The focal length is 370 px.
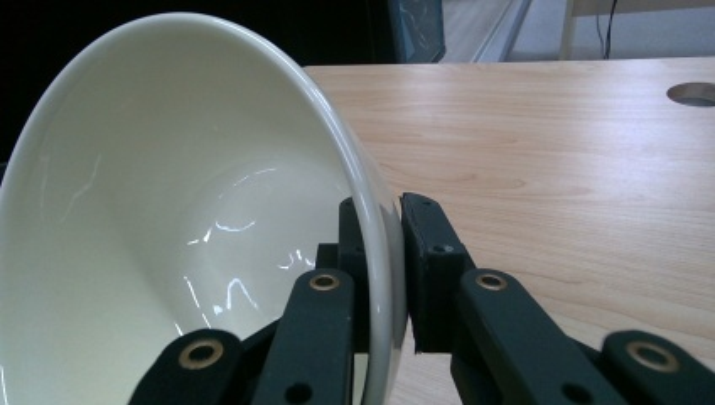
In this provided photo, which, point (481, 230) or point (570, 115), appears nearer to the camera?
point (481, 230)

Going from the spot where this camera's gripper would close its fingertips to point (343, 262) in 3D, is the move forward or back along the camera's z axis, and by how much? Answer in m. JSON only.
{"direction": "back", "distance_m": 0.033}

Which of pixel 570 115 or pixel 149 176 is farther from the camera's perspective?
pixel 570 115

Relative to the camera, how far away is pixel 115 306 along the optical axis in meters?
0.165

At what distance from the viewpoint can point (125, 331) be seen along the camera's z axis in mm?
164

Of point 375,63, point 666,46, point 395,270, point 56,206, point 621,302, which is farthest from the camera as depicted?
point 666,46

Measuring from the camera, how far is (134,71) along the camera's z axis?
0.411ft

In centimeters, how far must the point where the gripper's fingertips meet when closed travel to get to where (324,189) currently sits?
5.1

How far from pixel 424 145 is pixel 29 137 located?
32.6 cm

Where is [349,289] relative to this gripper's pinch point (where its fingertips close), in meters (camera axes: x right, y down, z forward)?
(-0.010, 0.008, -0.042)

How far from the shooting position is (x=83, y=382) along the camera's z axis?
0.143 m

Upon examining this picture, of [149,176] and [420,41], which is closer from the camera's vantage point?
[149,176]

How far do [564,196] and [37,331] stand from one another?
13.23 inches

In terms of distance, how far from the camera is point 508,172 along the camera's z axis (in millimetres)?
332

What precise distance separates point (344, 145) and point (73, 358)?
14.8cm

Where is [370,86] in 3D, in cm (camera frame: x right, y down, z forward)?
(2.1, -17.0, 53.3)

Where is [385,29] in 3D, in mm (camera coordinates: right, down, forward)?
(116, -686, 1438)

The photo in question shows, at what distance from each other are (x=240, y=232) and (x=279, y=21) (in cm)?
134.5

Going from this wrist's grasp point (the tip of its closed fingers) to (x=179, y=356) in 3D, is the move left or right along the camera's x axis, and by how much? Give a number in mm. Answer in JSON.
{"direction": "left", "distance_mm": 36}

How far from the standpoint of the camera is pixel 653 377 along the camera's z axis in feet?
0.170

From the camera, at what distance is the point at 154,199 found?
174 millimetres

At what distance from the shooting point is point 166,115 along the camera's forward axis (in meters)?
0.154

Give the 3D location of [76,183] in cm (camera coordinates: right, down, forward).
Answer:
(-12.0, -0.9, 15.6)

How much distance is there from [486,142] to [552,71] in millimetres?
166

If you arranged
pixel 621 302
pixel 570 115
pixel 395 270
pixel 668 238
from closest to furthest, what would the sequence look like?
pixel 395 270, pixel 621 302, pixel 668 238, pixel 570 115

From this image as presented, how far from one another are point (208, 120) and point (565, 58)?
1727 millimetres

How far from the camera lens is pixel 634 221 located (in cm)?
26.3
